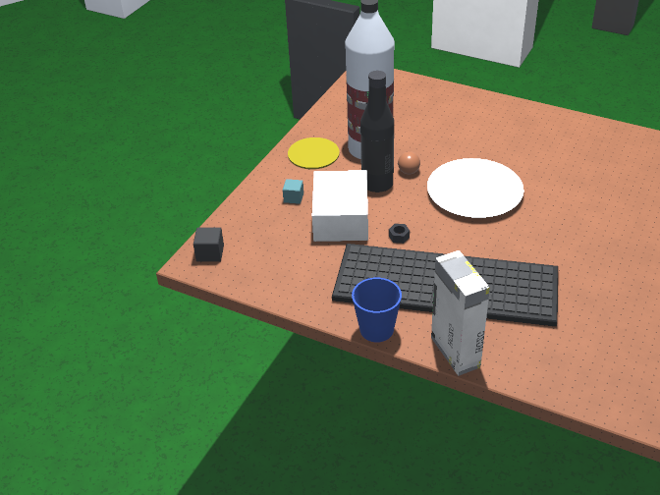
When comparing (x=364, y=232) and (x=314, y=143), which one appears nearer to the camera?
(x=364, y=232)

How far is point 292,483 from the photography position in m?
2.009

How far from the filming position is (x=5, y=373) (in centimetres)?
228.6

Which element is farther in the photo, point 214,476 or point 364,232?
point 214,476

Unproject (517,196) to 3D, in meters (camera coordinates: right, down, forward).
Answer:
(0.339, -0.092, 1.613)

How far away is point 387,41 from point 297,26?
132.1cm

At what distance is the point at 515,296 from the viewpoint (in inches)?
55.91

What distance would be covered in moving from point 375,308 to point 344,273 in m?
0.099

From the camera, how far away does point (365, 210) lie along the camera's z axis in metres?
1.526

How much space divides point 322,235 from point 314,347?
0.809m

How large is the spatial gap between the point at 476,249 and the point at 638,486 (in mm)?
808

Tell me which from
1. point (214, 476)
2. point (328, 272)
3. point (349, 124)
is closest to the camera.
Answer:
point (328, 272)

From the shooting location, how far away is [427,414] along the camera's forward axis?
2135 mm

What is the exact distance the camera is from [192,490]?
6.585 ft

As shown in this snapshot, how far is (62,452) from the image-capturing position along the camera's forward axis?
2.099m

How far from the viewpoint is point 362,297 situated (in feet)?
4.541

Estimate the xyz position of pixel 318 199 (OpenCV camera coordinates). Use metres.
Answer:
(-0.019, -0.082, 1.553)

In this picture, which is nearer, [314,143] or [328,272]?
[328,272]

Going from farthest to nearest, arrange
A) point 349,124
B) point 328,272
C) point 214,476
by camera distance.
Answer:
point 214,476, point 349,124, point 328,272

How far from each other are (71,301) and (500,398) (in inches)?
59.42

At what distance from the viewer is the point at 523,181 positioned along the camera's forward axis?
65.64 inches

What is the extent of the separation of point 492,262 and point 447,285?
0.245 m

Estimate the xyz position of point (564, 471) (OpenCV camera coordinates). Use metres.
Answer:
(0.527, 0.505, 2.001)
